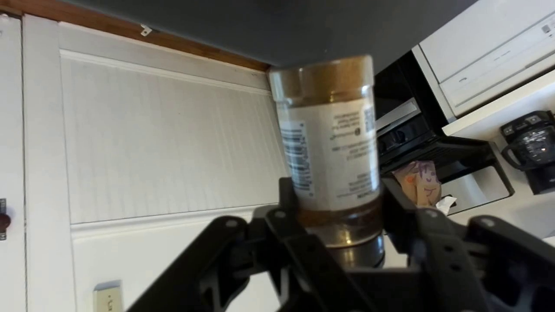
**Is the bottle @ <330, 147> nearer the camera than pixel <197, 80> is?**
yes

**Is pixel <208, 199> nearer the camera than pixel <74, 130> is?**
no

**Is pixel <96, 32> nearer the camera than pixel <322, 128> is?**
no

